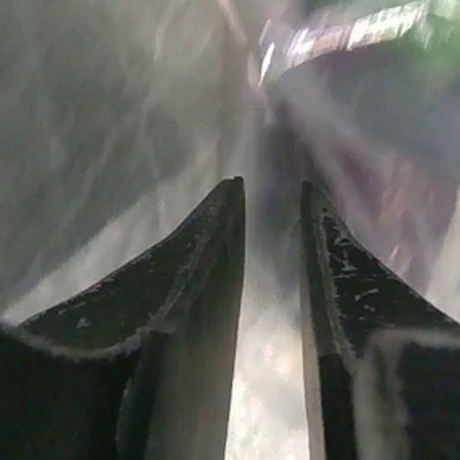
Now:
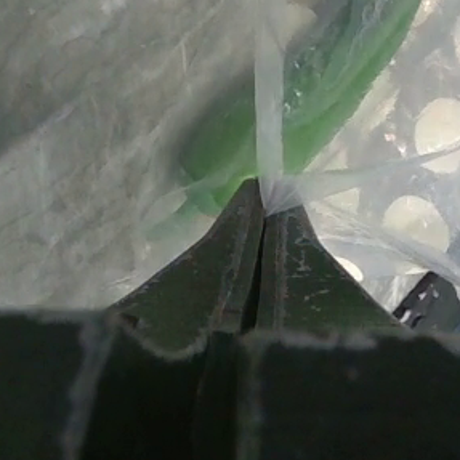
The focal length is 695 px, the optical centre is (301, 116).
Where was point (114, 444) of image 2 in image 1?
on the gripper
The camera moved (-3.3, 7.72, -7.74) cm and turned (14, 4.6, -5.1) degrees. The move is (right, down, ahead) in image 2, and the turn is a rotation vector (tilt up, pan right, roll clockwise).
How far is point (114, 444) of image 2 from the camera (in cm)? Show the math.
Same point in image 1: it moves with the camera, so can't triangulate
Depth ≈ 3.8 cm
